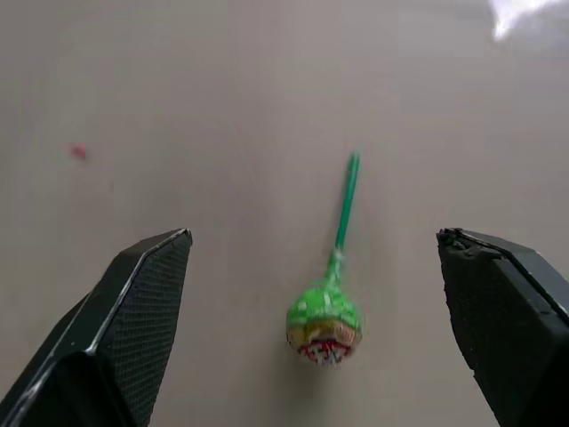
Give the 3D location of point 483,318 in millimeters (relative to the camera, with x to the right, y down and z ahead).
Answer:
(44, 23, 76)

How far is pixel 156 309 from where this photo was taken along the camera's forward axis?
0.242ft

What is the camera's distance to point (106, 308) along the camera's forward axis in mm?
63

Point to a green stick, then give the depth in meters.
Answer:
(327, 307), 0.117 meters

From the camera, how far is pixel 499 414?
6.8 cm

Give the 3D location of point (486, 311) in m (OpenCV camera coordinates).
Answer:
(0.044, 0.021, 0.074)

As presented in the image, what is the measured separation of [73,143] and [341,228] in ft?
0.390

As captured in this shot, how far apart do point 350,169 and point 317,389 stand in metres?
0.092

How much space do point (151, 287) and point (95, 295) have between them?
1.1 cm

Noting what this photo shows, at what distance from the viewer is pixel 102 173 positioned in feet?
0.473

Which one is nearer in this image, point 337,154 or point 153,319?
point 153,319

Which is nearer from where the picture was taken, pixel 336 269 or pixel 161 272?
pixel 161 272

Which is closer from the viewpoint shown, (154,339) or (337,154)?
(154,339)

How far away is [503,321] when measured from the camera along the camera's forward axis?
6.9 centimetres

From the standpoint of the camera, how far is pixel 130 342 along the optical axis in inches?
2.58

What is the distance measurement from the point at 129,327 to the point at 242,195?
0.301 feet

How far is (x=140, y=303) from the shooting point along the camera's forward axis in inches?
2.73

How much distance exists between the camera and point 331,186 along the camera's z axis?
0.158 meters
